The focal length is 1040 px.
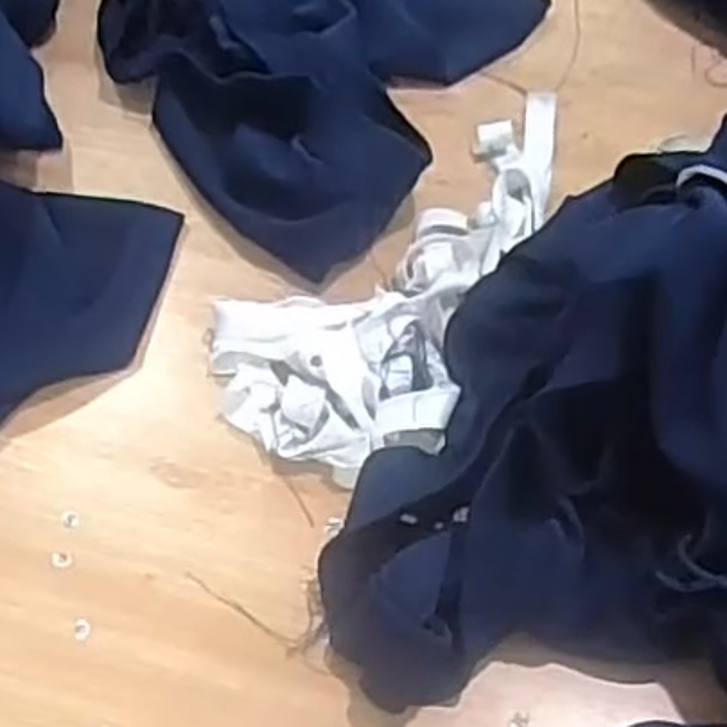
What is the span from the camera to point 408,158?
0.675 metres

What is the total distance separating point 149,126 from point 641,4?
38.8 cm

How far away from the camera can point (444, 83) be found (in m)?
0.790

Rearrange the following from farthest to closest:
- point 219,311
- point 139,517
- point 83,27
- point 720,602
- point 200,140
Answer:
point 83,27 → point 200,140 → point 219,311 → point 139,517 → point 720,602

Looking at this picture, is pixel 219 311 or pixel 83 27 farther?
pixel 83 27

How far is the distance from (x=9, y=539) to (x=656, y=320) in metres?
0.358

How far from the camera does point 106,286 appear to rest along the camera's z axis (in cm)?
66.9

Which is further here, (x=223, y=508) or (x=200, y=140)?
(x=200, y=140)

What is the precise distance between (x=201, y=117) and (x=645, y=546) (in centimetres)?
41.9

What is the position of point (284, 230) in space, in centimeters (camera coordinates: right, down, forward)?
(-5.0, -8.2, 68.4)

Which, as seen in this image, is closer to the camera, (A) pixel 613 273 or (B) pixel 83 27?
(A) pixel 613 273

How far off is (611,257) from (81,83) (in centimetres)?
46.4

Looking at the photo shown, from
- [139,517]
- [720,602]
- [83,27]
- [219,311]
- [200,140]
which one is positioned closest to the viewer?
[720,602]

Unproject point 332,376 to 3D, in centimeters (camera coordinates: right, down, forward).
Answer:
(-1.7, 0.8, 59.4)

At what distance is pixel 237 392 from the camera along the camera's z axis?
0.625m

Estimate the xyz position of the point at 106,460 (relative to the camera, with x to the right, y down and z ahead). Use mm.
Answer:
(-148, 57, 600)

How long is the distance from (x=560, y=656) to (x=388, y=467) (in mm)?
138

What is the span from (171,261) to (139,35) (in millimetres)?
201

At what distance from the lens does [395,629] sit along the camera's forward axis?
48.1 centimetres

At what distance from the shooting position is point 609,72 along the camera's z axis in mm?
809

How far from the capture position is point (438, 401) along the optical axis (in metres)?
0.587

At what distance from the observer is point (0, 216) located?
27.34 inches

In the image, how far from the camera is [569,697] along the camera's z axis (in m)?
0.504
